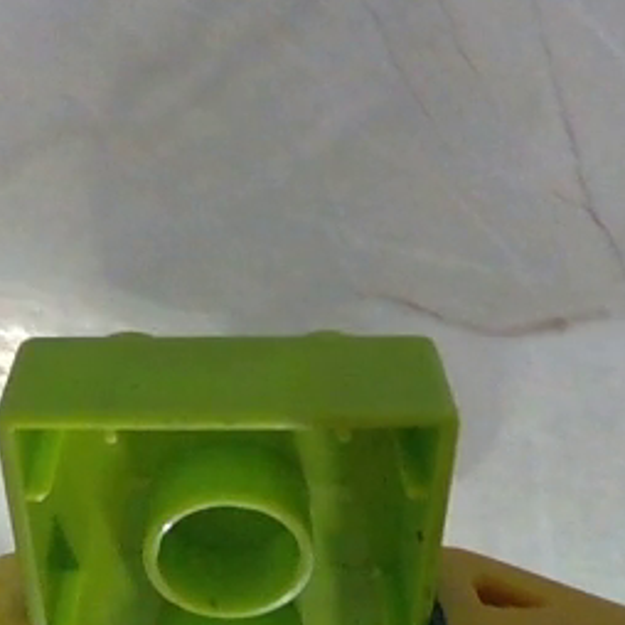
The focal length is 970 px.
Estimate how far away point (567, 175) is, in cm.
10.9
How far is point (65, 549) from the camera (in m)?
0.081
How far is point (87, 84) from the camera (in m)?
0.108
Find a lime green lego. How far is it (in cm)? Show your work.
Pixel: (227, 498)
Opposite edges: (25, 581), (434, 581)
Span in pixels = 434 - 25 = 409 px
Real span: about 3.1 cm
Distance from the camera = focal length * real span / span in pixels = 970 * 3.1 / 409 = 7.4 cm
